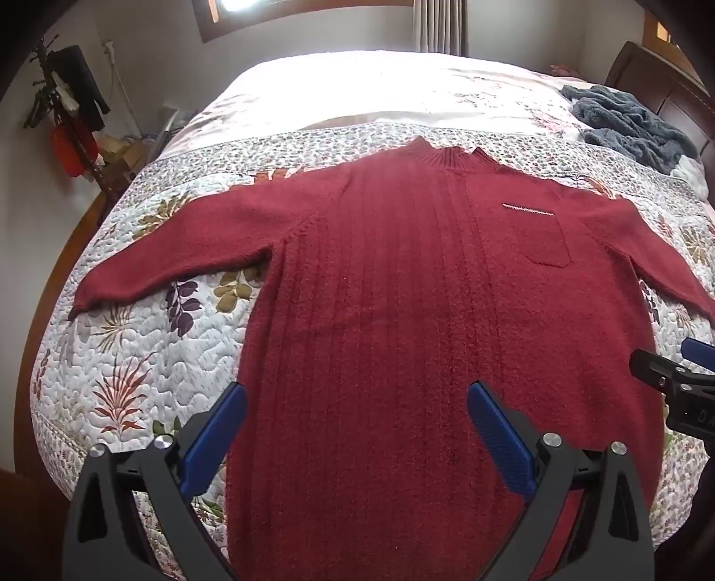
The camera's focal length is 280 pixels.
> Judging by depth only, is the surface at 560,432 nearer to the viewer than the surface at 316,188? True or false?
True.
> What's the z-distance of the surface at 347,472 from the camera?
17.9 centimeters.
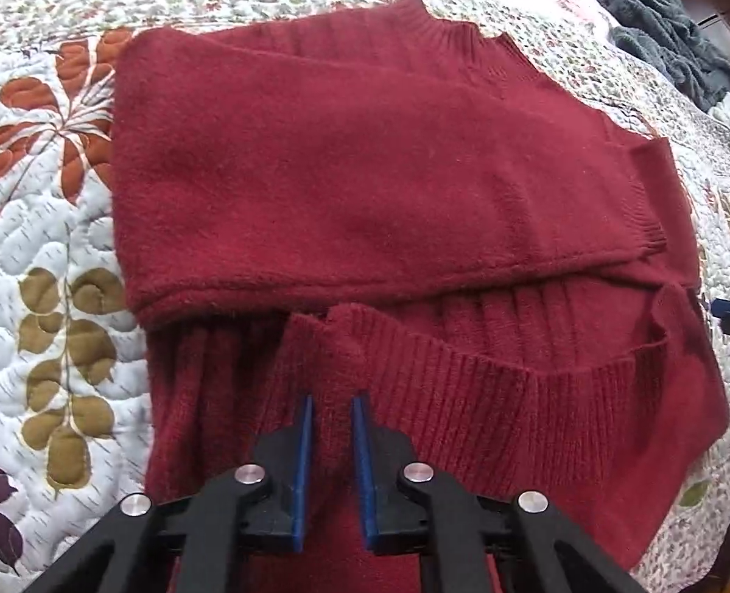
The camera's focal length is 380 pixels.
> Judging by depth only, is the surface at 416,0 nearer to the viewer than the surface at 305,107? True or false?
False.
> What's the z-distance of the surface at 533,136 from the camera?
24.4 centimeters.
